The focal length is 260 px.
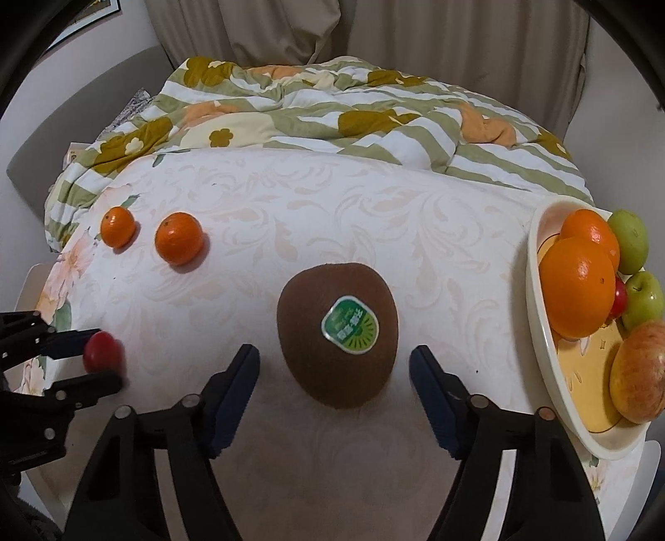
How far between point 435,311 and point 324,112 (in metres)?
0.62

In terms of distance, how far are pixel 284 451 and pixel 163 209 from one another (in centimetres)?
21.8

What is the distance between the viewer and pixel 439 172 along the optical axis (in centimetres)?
45.6

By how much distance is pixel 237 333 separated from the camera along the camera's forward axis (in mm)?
134

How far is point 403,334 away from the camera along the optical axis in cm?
12.9

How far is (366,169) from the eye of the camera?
0.630 ft

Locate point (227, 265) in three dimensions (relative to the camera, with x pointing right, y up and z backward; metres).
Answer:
(-0.068, 0.012, -0.155)

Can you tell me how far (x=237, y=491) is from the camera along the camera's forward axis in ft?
0.30

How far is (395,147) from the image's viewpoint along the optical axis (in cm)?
39.2

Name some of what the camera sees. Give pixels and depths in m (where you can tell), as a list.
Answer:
- brown kiwi [338,333]: 0.090 m
- flowered striped quilt [333,117]: 0.530 m
- cream fruit bowl [540,333]: 0.093 m
- red-yellow apple [638,371]

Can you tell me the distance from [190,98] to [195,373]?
1.02m

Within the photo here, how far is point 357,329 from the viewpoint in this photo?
0.297ft

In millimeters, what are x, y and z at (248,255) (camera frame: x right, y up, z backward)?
(-55, 18, -158)

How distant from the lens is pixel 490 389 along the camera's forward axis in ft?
0.36

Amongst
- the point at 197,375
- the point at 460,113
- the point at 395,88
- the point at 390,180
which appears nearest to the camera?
the point at 197,375

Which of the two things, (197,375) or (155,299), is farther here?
(155,299)

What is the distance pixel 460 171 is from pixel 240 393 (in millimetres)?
580

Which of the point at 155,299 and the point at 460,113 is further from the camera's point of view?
the point at 460,113
